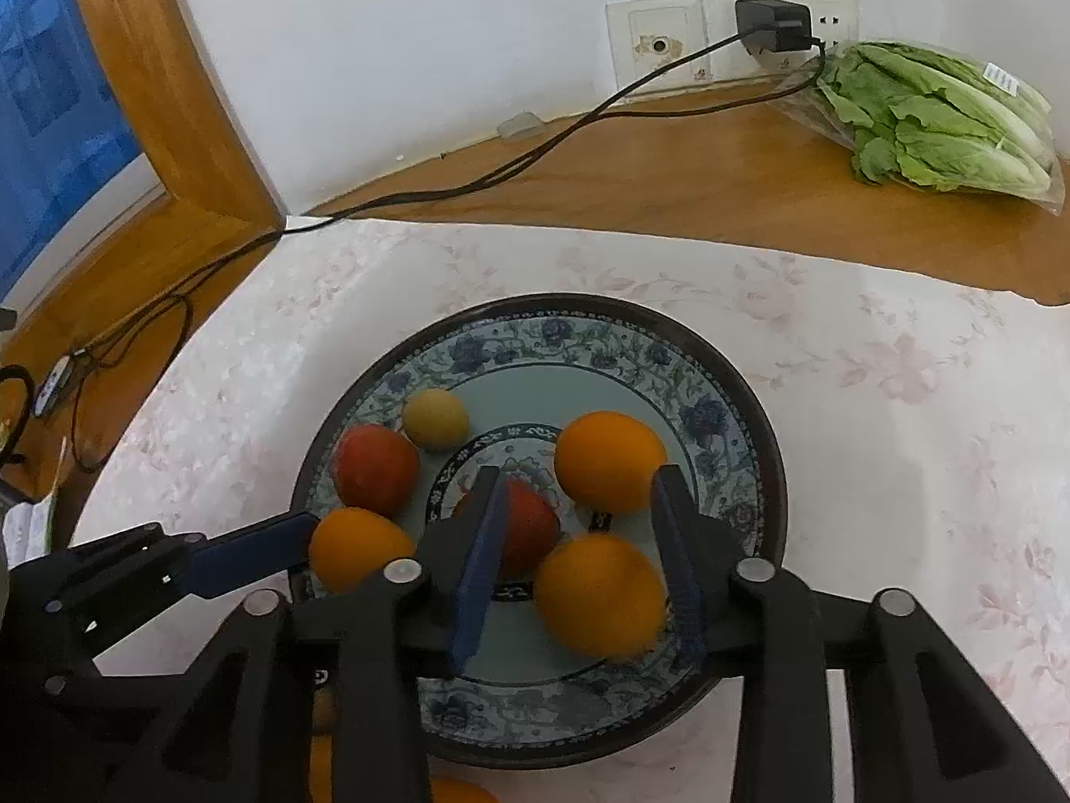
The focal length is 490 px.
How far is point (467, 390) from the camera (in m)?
0.196
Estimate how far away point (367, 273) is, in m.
0.284
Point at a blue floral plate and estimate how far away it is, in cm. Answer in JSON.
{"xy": [527, 364], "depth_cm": 19.8}
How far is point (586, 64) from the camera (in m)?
0.361
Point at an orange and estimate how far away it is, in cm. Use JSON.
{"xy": [610, 456], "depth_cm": 13.6}
